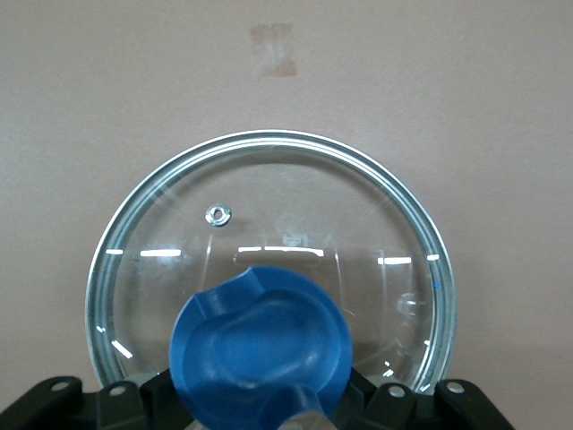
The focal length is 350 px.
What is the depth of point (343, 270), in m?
0.177
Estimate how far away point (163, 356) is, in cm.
17.9
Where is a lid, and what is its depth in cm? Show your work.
Location: (297, 202)
Edges: (95, 255), (449, 264)
Size in pixels = √((449 - 95)² + (264 - 255)²) = 354 px
Real size ≈ 17.8 cm
Depth = focal length × real size / size in pixels = 350 × 17.8 / 354 = 17.6 cm
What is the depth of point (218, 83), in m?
0.184
